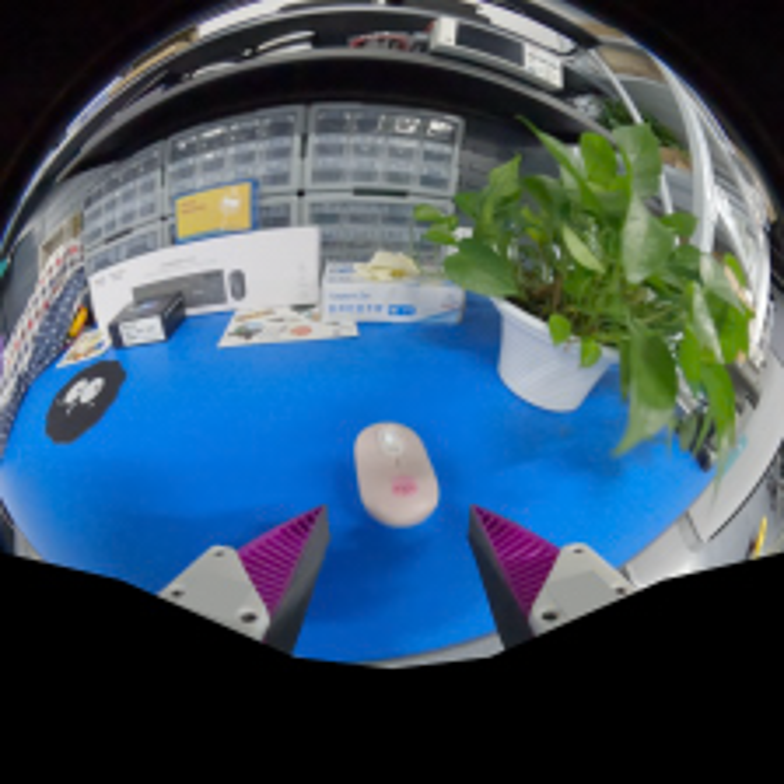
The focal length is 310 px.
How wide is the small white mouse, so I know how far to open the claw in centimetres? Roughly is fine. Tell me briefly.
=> For the small white mouse, the width is 6 centimetres.
